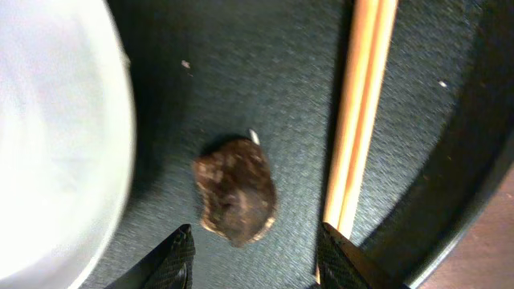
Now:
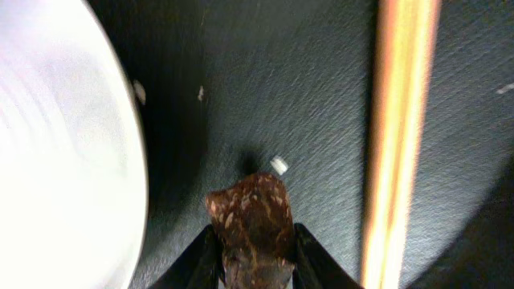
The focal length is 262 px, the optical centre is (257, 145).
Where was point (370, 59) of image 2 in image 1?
[341, 48]
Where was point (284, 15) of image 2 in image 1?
out of view
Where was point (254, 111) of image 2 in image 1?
[237, 88]
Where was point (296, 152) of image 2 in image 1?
[272, 128]
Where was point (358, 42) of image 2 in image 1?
[332, 32]
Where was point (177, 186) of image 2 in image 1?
[156, 156]
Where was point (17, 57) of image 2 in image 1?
out of view
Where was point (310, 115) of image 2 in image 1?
[286, 94]
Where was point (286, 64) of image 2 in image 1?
[268, 46]
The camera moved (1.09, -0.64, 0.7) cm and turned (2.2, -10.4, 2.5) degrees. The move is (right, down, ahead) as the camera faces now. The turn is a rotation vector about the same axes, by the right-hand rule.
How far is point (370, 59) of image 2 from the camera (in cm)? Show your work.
In image 1: (341, 48)
Lens distortion: small
Corrected for the turn = (341, 48) rotated by (-2.2, 10.4, -2.5) degrees = (391, 47)
Shift in x = 391 - 370 = 21 px
Pixels from centre = 391 - 257 = 134 px
Depth = (focal length * move right - pixels from centre * move ahead) / shift = (262 * 1.09 - 134 * 0.7) / 21 = (285.58 - 93.8) / 21 = 191.78 / 21 = 9.1 cm
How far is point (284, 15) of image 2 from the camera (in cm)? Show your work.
In image 1: out of view, so can't triangulate
Estimated depth: about 9.1 cm
